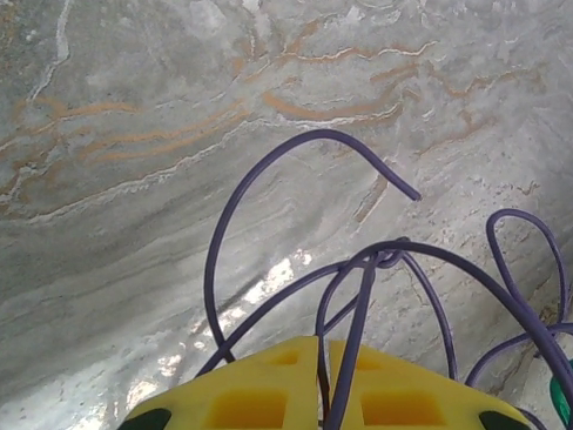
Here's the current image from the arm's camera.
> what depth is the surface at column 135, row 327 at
117 mm
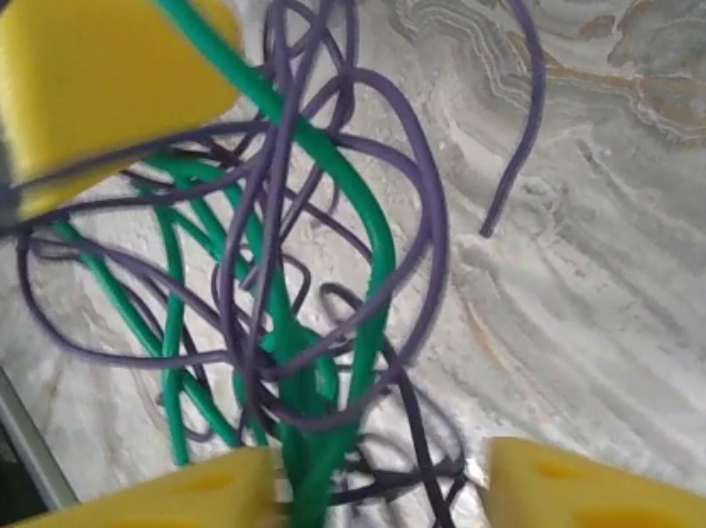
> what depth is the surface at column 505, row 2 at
193 mm
